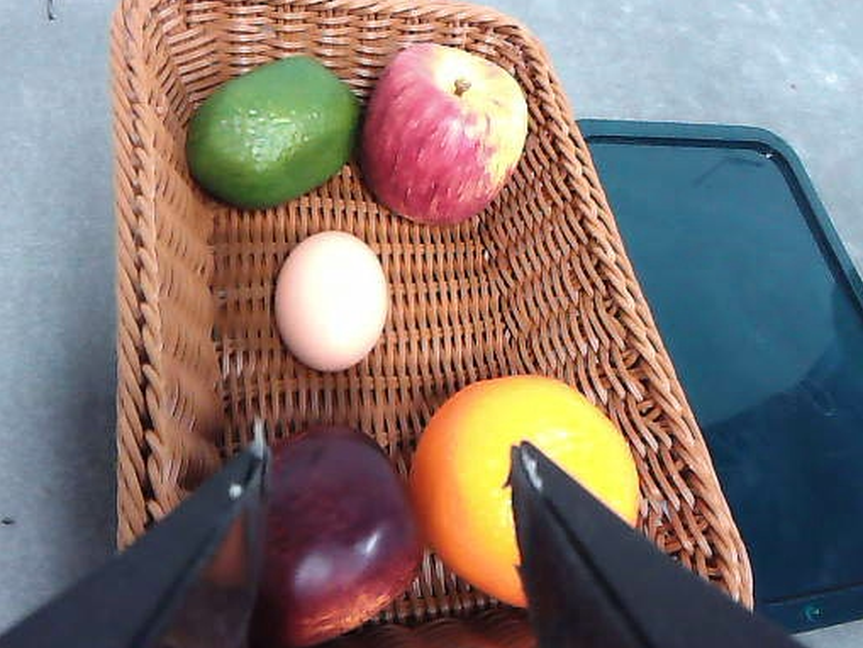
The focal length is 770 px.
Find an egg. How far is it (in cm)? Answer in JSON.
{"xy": [329, 302], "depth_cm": 28.7}
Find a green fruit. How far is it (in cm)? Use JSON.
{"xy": [272, 131], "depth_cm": 30.2}
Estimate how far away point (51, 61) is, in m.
0.370
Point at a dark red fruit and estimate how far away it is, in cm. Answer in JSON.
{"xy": [334, 528], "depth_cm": 22.1}
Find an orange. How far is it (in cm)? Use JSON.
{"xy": [472, 469], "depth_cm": 24.7}
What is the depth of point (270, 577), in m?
0.216
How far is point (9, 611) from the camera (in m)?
0.250
